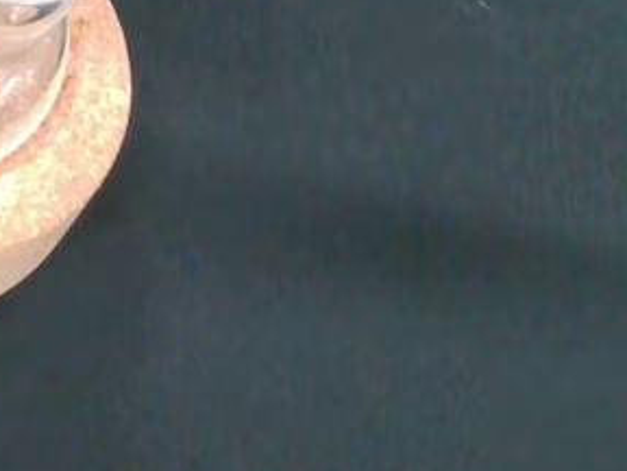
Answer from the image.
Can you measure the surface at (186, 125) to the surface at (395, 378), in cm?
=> 6.7
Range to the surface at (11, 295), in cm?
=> 24.1
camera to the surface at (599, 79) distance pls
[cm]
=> 33.3
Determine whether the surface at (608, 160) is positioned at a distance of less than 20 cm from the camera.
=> no
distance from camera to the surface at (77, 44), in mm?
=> 230
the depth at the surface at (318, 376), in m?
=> 0.264
